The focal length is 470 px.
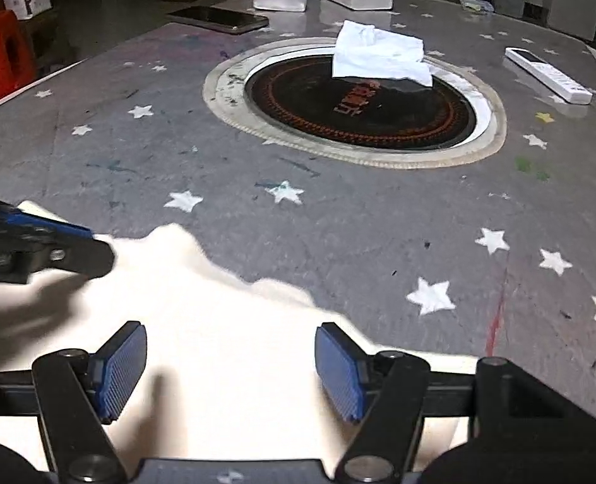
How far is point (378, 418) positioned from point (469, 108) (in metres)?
0.44

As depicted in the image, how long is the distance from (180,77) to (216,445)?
1.307ft

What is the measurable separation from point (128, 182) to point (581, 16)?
443.0cm

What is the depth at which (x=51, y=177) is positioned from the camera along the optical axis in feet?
1.03

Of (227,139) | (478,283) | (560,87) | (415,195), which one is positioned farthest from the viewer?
(560,87)

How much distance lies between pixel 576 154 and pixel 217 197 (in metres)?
0.34

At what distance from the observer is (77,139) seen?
359mm

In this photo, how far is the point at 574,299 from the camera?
25.2 centimetres

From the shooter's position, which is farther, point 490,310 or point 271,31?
point 271,31

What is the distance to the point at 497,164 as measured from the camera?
0.36 metres

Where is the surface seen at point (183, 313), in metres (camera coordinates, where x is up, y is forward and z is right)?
(-0.035, 0.218, -0.054)

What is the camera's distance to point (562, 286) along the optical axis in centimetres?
26.0

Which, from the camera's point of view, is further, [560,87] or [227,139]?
[560,87]

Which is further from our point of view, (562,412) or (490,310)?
(490,310)

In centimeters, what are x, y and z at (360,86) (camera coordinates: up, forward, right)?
(16.2, 47.3, 6.8)

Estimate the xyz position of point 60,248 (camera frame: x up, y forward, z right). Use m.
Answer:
(-0.004, 0.180, -0.099)

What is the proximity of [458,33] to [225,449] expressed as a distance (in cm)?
70.8

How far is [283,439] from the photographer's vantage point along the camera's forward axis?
0.574ft

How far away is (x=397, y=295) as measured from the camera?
0.820 ft

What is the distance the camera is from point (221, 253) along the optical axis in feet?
0.87

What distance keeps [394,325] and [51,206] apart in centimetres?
23.2

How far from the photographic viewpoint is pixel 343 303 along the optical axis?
243 millimetres

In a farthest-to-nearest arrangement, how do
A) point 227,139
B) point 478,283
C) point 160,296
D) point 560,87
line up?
point 560,87
point 227,139
point 478,283
point 160,296
